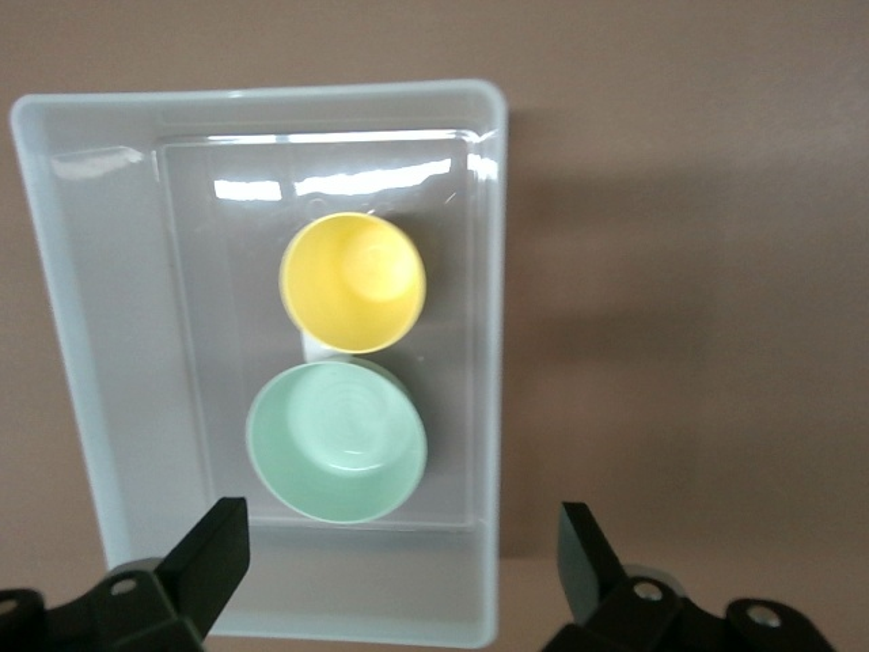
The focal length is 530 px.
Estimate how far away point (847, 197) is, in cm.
33.2
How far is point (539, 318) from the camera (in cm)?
36.7
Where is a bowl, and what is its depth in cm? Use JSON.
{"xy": [336, 440], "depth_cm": 40.3}
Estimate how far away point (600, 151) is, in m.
0.34
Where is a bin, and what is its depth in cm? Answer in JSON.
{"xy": [496, 272], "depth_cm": 26.5}
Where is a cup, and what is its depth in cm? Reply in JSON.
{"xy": [355, 281], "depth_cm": 36.7}
